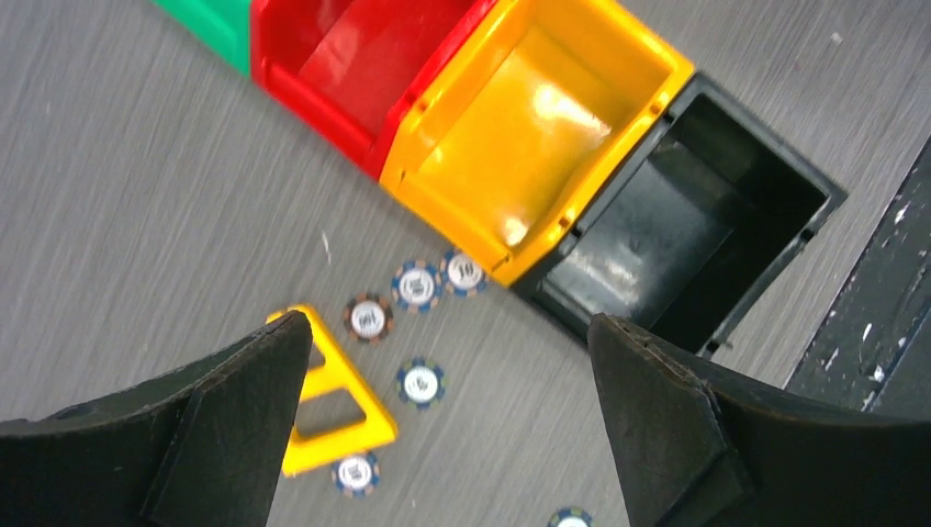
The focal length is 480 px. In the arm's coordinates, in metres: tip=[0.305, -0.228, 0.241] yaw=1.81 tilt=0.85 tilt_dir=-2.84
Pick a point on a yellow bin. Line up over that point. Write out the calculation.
Yellow bin: pixel (553, 88)
Spot straight below the gripper: (479, 281)
Gap right in the picture: about 0.057 m
Gap up in the picture: about 0.149 m
Picture right, in the arm's axes = (cos(yaw), sin(yaw)) = (cos(1.81), sin(1.81)) = (-0.237, 0.972)
Picture up, in the arm's axes = (-sin(yaw), cos(yaw)) = (-0.972, -0.237)
Move = gap right * picture right + gap up * picture up = 0.057 * (-0.237, 0.972) + 0.149 * (-0.972, -0.237) = (-0.158, 0.020) m
Target = tip + move = (0.305, -0.228) + (-0.158, 0.020) = (0.147, -0.208) m
Distance to move = sqrt((-0.158)^2 + 0.020^2) = 0.159 m
Lined up before moving (within 0.02 m)? 0.159 >= 0.02, so no
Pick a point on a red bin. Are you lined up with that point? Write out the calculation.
Red bin: pixel (350, 55)
Spot straight below the gripper: (479, 281)
Gap right in the picture: about -0.101 m
Gap up in the picture: about 0.177 m
Picture right, in the arm's axes = (cos(yaw), sin(yaw)) = (cos(1.81), sin(1.81)) = (-0.237, 0.972)
Picture up, in the arm's axes = (-sin(yaw), cos(yaw)) = (-0.972, -0.237)
Move = gap right * picture right + gap up * picture up = -0.101 * (-0.237, 0.972) + 0.177 * (-0.972, -0.237) = (-0.148, -0.140) m
Target = tip + move = (0.305, -0.228) + (-0.148, -0.140) = (0.157, -0.368) m
Distance to move = sqrt((-0.148)^2 + (-0.140)^2) = 0.204 m
Lined up (within 0.02 m)? 0.204 >= 0.02, so no
